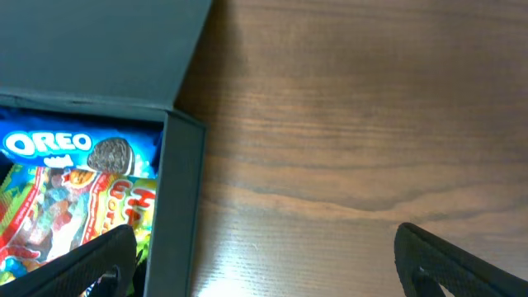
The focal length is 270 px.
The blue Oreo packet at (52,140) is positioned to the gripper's left.
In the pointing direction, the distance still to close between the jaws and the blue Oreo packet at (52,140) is 5in.
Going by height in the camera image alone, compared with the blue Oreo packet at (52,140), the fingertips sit lower.
